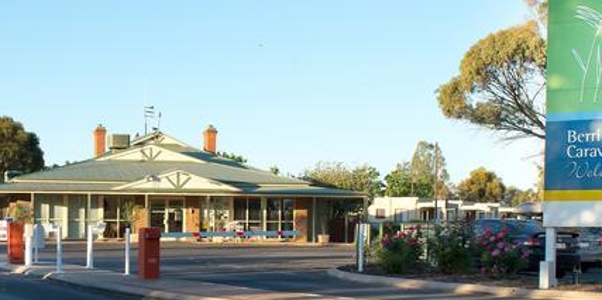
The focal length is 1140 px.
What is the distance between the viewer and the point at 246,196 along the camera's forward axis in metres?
48.7

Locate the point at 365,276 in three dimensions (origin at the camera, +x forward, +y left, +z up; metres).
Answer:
(23.79, -1.29, -2.57)

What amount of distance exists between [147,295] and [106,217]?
2880 cm

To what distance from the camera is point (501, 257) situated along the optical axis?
23574mm

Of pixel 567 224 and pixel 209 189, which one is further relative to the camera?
pixel 209 189

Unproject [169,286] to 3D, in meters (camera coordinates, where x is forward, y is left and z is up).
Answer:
(20.79, 2.39, -2.49)

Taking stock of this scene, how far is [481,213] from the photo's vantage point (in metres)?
72.8

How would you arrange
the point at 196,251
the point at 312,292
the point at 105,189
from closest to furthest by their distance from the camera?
the point at 312,292 → the point at 196,251 → the point at 105,189

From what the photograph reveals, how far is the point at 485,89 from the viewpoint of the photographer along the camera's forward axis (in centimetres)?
5106

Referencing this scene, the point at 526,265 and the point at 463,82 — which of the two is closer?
the point at 526,265

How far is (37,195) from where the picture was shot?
4668cm

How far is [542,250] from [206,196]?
951 inches

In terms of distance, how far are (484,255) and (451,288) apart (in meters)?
2.21

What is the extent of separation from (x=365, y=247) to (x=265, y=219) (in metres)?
24.2

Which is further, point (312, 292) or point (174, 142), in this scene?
point (174, 142)

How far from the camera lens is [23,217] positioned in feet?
150

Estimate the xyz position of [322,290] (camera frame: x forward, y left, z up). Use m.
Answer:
(21.01, -0.36, -2.54)

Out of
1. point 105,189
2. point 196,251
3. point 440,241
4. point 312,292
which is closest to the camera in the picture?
point 312,292

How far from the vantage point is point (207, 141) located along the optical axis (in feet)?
203

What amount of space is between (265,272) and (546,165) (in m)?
7.62

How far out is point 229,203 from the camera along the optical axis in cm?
4935

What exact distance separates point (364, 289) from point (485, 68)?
30063 millimetres

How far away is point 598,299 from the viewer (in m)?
20.4
